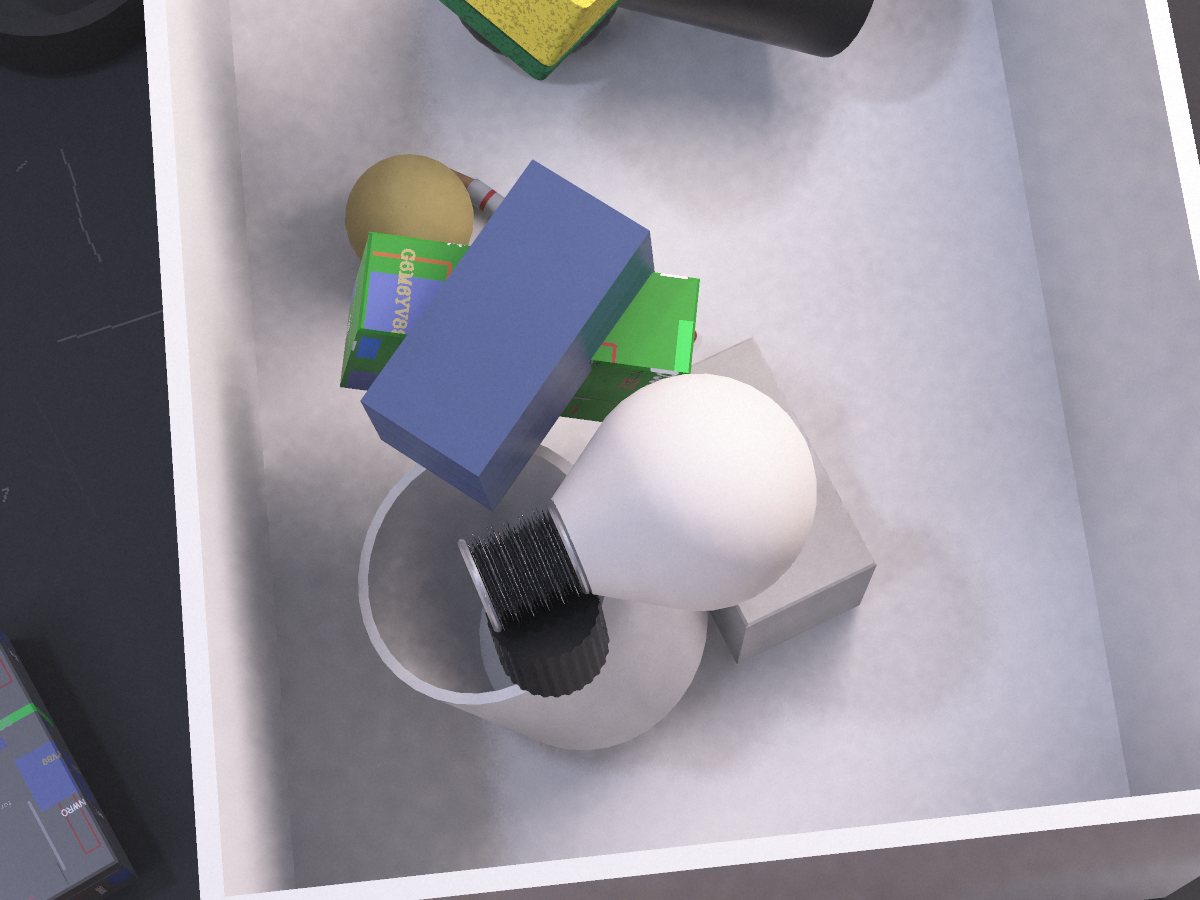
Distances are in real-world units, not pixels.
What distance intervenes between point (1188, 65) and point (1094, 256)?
132mm

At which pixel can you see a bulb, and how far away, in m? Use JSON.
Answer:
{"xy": [664, 506], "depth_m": 0.606}

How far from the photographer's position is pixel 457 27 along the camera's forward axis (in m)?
0.831

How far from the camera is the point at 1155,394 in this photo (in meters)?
0.679

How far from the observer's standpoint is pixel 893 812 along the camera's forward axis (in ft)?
2.473

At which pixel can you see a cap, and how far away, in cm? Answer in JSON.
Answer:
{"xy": [554, 644], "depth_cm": 63.5}

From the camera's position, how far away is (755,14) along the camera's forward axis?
29.94 inches

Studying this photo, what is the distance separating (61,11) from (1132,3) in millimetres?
336

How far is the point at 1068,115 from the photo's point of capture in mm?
745

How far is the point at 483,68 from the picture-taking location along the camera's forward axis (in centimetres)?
82.6

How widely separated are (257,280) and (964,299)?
224 mm

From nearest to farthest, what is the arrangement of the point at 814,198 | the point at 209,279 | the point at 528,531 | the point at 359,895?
the point at 359,895 → the point at 528,531 → the point at 209,279 → the point at 814,198

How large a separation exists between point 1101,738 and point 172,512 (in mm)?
291

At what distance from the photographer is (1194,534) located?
65.5 cm

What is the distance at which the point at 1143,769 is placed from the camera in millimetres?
736

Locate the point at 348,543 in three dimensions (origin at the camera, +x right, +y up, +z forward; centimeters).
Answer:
(-7.7, -2.9, 77.8)

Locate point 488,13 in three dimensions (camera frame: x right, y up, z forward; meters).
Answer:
(-0.030, 0.117, 0.682)

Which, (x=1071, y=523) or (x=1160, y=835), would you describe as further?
(x=1071, y=523)

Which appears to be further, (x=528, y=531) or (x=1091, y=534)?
(x=1091, y=534)
